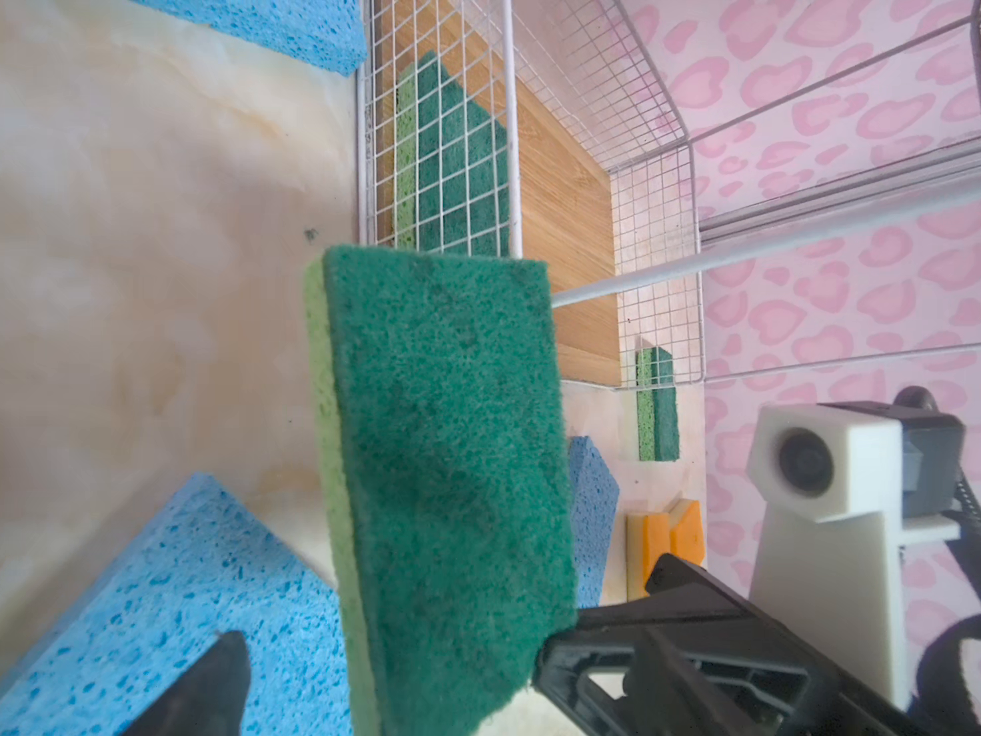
A tool is carried from the blue sponge at (206, 576) straight over to the green sponge at (432, 331). Does it head right or left in the picture? Right
Which way in the image should the green sponge at (432, 331) be dragged so it ends up nearer the blue sponge at (206, 576), left or right? Left
